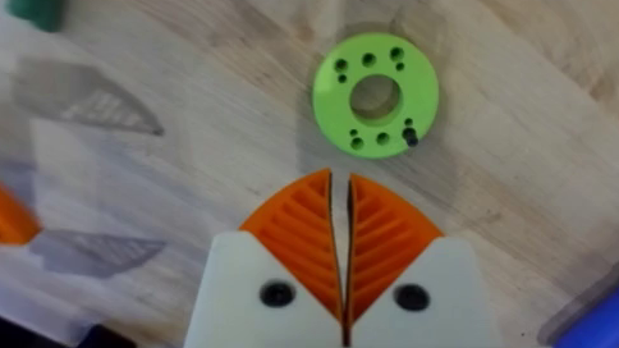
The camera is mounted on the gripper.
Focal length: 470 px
1. How far off is the small black screw at [409, 138] from whoever took this picture in centimetres? Answer in JSON.
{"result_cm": 33.0}
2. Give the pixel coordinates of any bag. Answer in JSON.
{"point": null}
